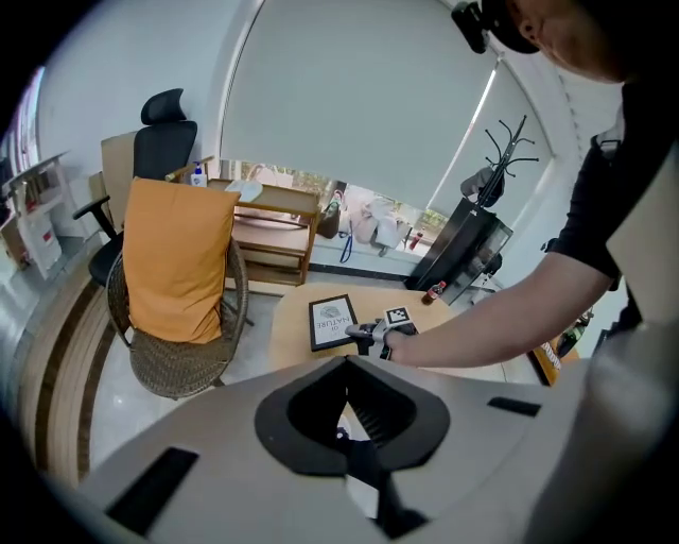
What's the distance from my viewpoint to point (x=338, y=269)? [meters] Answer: around 1.428 m
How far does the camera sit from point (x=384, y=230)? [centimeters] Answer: around 118.9 cm
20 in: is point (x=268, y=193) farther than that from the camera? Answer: yes
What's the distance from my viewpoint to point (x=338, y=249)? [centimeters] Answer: around 127.8 cm
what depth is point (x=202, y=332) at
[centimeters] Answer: around 40.8 cm
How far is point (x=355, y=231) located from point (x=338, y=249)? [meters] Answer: around 0.197 m
